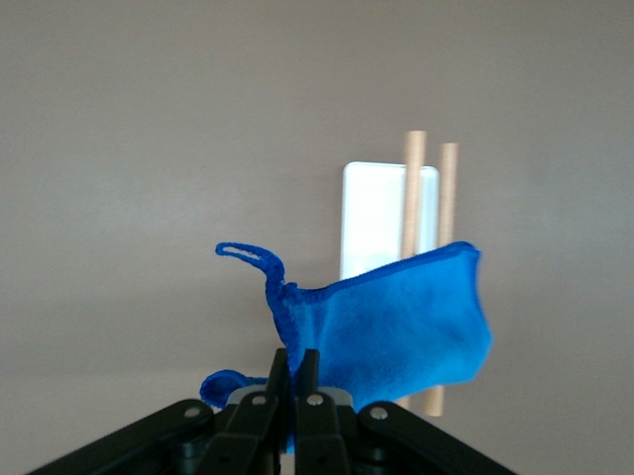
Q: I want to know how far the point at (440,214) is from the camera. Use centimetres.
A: 43.3 centimetres
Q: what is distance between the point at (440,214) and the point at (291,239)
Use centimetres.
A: 17.0 centimetres
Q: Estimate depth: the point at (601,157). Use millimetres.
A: 470 millimetres
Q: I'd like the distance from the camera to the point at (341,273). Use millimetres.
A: 433 millimetres
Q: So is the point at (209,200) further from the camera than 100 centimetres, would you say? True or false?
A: False
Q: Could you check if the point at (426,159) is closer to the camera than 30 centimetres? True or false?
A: False
